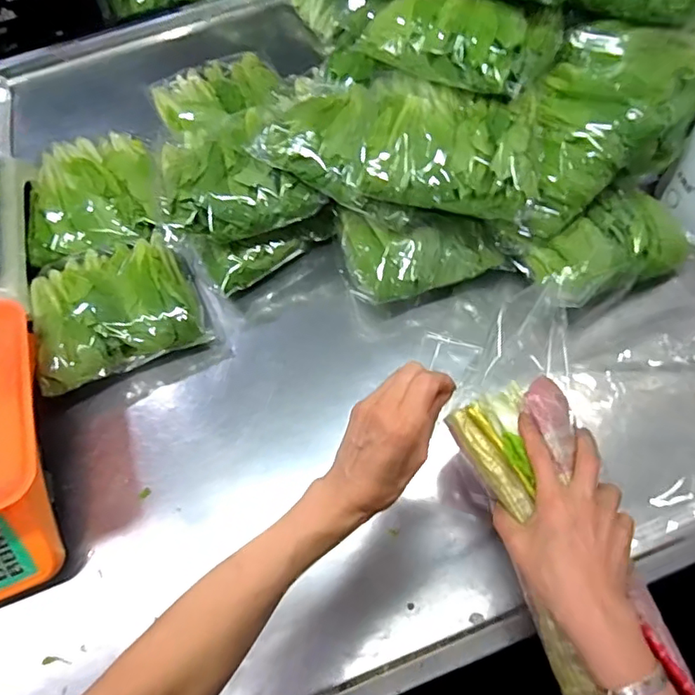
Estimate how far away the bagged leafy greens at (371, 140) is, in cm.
62.2
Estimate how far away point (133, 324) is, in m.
0.64
